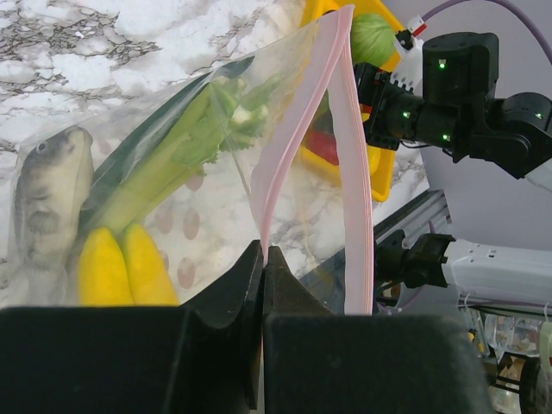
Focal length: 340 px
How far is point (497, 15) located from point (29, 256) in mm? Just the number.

835

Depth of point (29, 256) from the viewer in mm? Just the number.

313

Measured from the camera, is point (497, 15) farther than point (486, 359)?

no

